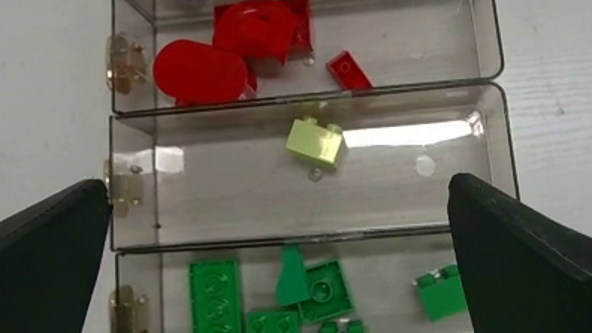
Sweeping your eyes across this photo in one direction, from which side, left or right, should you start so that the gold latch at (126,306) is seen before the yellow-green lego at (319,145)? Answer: left
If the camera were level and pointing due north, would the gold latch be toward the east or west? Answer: west
